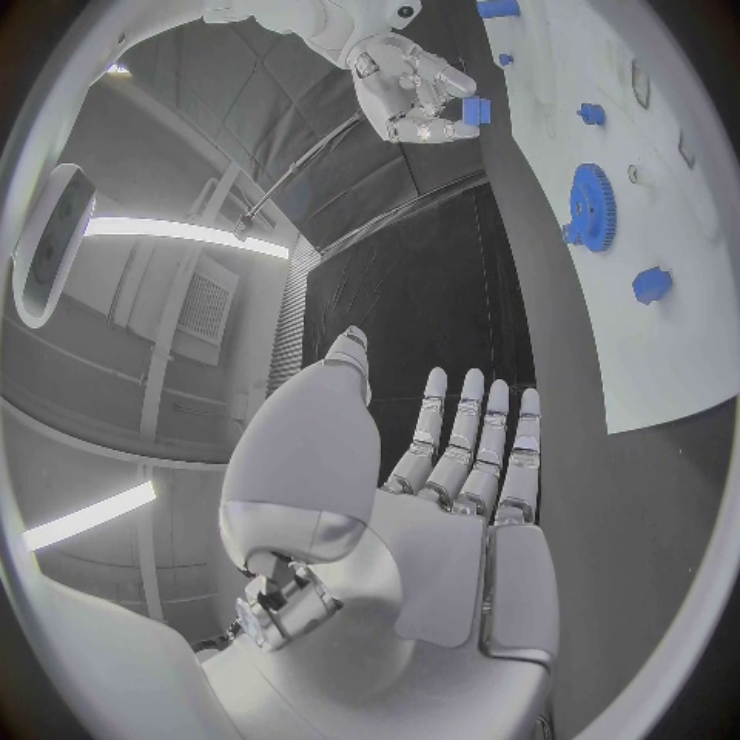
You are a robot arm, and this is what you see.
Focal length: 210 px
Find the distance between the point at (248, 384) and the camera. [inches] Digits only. 82.7
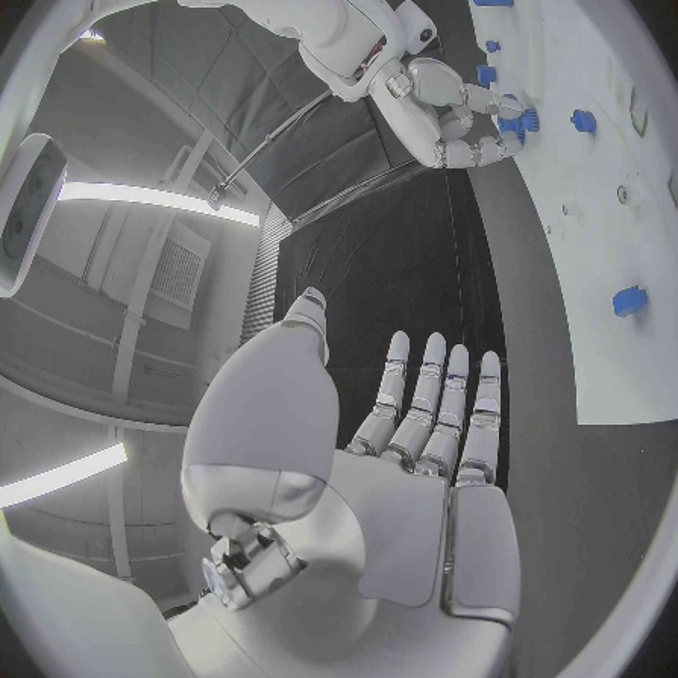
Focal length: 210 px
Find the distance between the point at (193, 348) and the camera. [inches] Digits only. 76.0
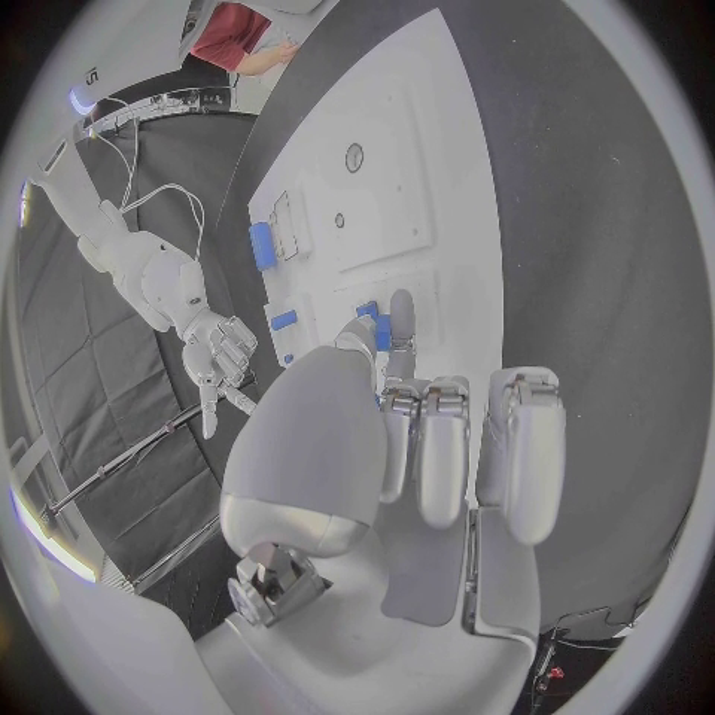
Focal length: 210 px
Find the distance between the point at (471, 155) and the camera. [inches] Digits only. 3.8
